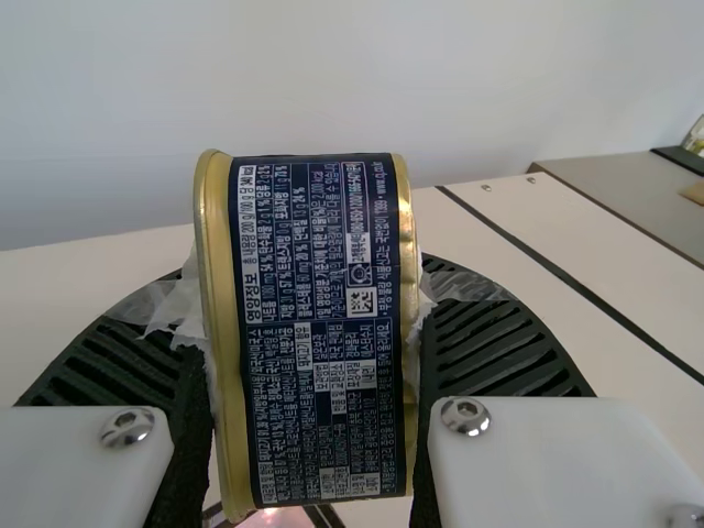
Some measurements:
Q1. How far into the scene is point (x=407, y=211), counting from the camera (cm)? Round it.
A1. Somewhere near 10 cm.

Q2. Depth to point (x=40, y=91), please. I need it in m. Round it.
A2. I'd say 0.26 m.

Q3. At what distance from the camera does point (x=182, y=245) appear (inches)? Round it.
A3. Point (x=182, y=245) sits about 12 in away.

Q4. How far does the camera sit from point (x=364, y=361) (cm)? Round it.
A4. Its depth is about 10 cm.

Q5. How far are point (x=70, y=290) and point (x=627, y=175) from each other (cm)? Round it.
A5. 88 cm

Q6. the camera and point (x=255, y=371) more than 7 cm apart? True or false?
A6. True

